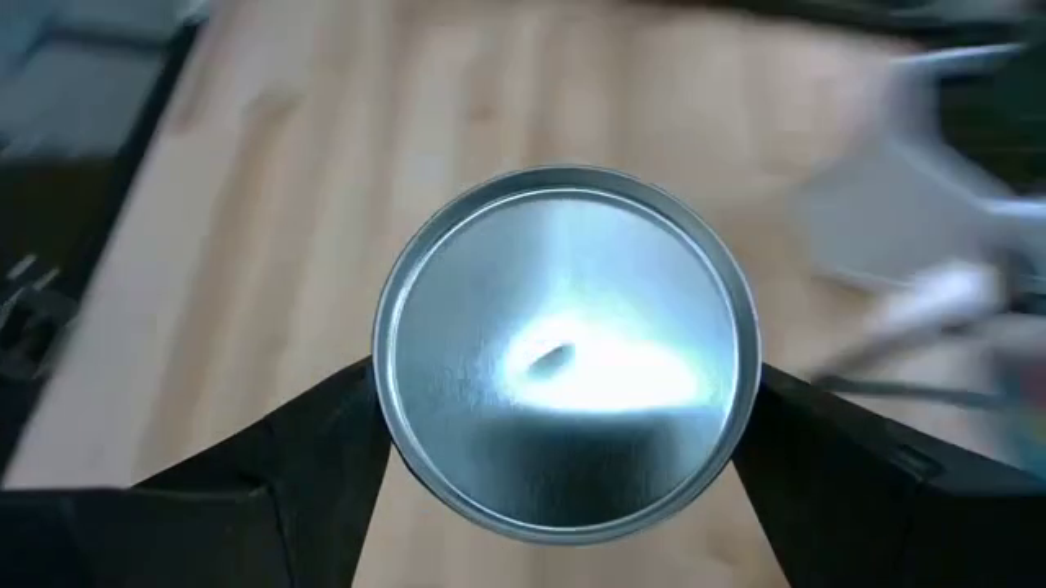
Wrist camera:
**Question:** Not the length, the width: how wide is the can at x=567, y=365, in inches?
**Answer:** 2.7 inches

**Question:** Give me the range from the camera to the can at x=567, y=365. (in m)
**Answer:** 0.095 meters

